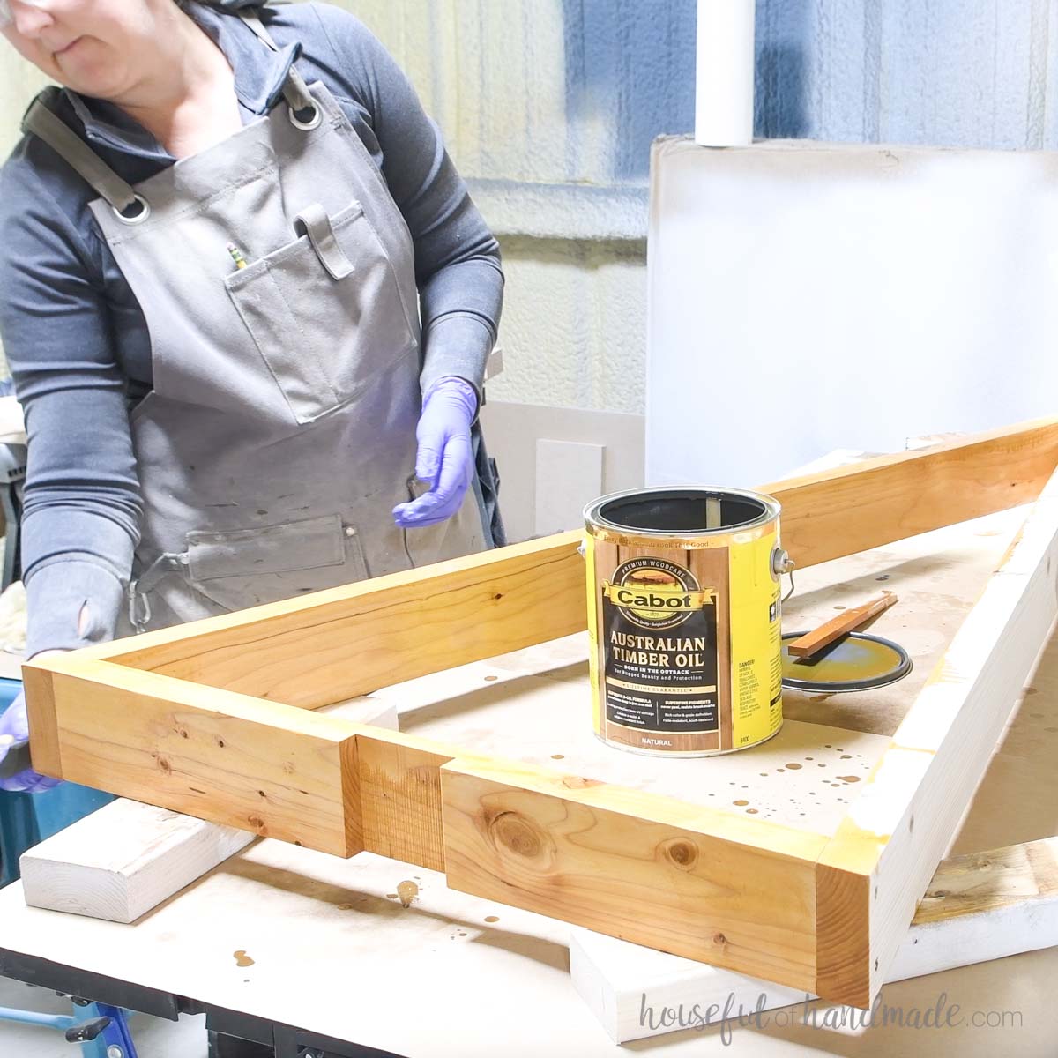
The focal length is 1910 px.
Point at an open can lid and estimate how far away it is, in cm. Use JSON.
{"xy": [845, 665], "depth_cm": 181.6}
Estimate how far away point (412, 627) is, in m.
1.779
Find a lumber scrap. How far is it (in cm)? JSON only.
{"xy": [139, 851], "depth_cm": 151.1}
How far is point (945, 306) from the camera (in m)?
2.933
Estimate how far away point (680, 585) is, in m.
1.572
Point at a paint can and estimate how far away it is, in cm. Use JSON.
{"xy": [686, 620], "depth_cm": 157.4}
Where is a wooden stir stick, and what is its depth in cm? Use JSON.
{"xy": [839, 625], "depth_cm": 186.9}
